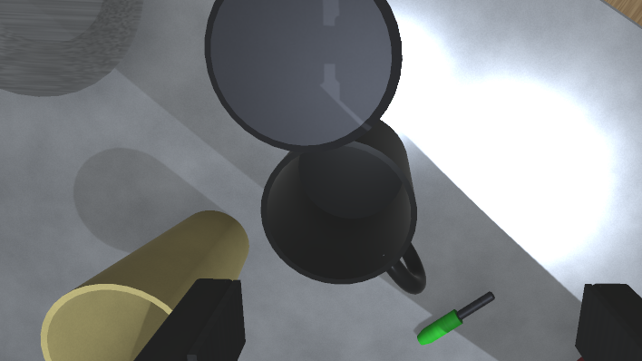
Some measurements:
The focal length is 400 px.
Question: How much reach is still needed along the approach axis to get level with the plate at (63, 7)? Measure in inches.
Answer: 6.4 in

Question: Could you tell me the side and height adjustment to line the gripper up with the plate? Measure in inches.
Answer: left 7.9 in, up 3.7 in

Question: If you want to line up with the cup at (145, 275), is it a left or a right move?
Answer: left

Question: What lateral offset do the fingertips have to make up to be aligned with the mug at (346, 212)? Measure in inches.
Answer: left 1.2 in

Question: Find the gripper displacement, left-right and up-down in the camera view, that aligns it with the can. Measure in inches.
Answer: left 1.4 in, up 2.7 in

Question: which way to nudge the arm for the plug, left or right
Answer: right

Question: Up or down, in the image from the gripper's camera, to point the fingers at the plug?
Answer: down

